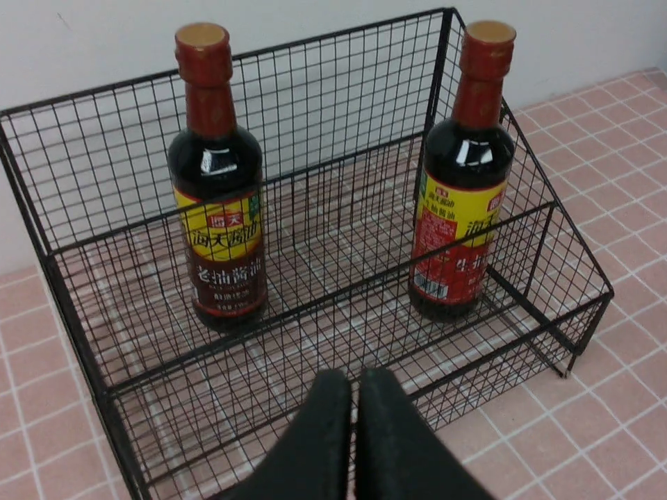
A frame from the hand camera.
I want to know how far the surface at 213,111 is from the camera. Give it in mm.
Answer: 397 mm
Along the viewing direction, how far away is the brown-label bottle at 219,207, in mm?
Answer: 425 mm
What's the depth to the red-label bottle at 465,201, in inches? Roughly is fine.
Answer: 18 in
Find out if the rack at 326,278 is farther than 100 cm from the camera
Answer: no
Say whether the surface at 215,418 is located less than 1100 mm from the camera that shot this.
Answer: yes
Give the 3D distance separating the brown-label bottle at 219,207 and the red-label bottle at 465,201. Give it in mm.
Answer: 180 mm
